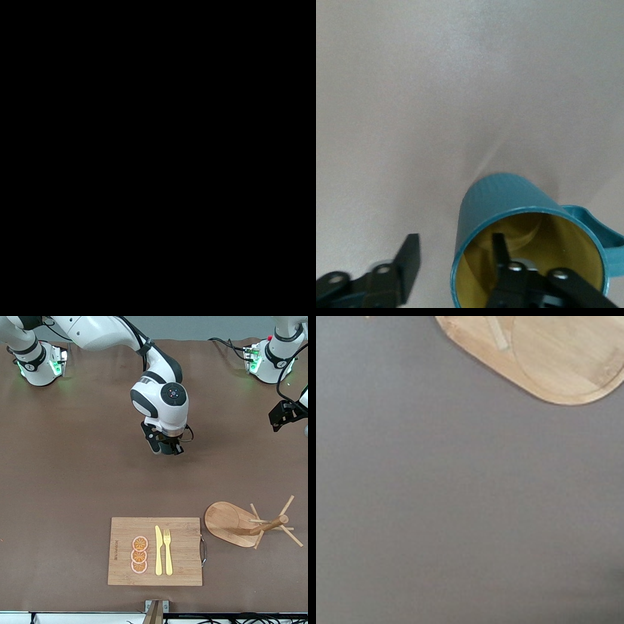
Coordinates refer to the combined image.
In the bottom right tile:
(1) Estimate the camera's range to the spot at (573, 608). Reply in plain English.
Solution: It's about 0.619 m away.
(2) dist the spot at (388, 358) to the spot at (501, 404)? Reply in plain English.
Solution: The distance is about 0.123 m.
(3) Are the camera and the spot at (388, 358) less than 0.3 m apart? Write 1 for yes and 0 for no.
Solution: 0
